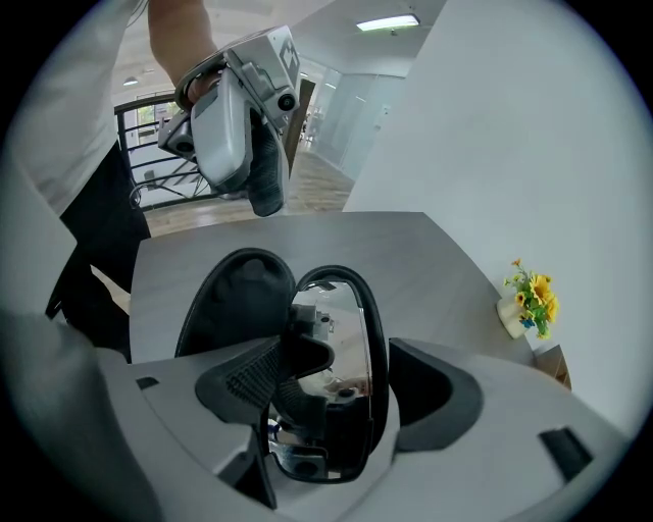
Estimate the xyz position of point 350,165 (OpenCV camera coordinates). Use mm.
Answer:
(434, -1990, 2862)

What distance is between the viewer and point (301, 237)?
0.227 m

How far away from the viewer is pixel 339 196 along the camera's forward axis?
2191mm

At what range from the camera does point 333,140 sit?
9.826 feet

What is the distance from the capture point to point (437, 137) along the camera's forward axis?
0.420 meters

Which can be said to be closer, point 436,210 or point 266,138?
point 266,138

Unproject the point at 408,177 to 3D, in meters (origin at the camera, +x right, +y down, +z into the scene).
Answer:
(0.339, -0.362, 0.572)

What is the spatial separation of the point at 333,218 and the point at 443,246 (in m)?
0.364

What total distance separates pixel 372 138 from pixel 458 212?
2815 millimetres

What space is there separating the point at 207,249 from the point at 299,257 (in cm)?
11.6

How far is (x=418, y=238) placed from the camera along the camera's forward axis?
0.372 meters

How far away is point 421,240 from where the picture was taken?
0.372m

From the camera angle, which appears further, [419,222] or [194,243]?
[419,222]

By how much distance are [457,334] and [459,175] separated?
541 mm

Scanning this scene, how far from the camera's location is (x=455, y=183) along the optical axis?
1.412ft

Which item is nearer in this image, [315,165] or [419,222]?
[419,222]

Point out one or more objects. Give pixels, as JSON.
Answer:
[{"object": "black glasses case", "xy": [236, 302]}]

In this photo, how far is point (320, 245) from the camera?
23.0 centimetres
